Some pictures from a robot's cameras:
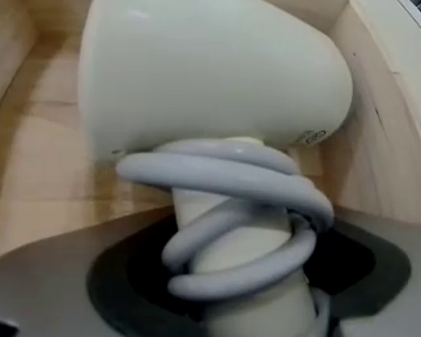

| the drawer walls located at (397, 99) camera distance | 6.3 centimeters |
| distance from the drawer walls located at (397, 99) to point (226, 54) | 8.4 centimeters |
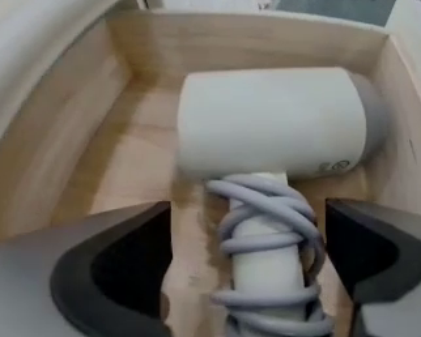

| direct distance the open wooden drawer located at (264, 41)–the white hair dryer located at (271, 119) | 8.4 centimeters |
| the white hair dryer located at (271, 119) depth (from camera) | 8.7 centimeters |
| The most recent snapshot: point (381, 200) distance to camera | 10.7 centimeters |
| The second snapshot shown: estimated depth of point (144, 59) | 18.1 centimeters |
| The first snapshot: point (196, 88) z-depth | 5.9 centimeters |
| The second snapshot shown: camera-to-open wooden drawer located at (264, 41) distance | 12.5 centimeters |
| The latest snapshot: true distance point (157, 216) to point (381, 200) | 13.7 centimeters |
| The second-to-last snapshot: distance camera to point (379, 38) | 6.8 centimeters |
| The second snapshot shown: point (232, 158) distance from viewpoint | 9.5 centimeters |
